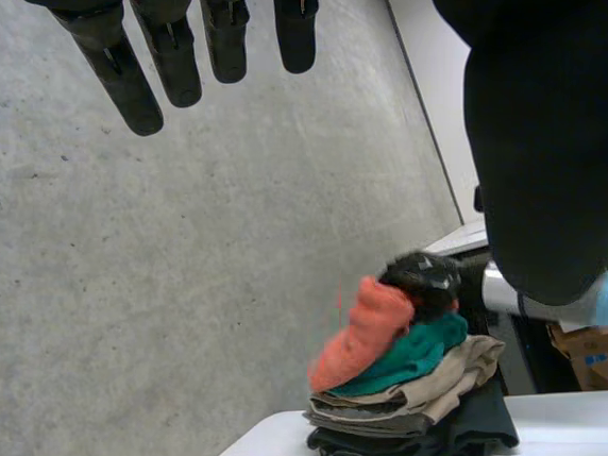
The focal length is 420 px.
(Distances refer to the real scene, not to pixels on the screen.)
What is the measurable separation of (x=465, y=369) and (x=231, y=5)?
1.717 feet

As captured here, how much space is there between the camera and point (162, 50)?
0.169 meters

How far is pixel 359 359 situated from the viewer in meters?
0.528

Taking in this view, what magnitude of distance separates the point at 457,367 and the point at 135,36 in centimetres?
85.0

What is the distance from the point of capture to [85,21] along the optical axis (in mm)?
130

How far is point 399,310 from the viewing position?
516mm

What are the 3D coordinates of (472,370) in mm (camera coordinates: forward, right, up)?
(545, 222, -188)

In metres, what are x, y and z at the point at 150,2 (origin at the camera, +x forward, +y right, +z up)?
(0.139, -0.051, 0.076)

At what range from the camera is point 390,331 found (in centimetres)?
52.0

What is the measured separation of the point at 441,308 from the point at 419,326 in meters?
0.038

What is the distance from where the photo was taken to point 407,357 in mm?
529

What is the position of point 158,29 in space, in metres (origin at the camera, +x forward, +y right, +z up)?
(0.157, -0.055, 0.075)

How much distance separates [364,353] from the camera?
0.526m

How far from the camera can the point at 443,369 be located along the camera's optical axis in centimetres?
51.8

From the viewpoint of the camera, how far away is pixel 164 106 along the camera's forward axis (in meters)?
0.874
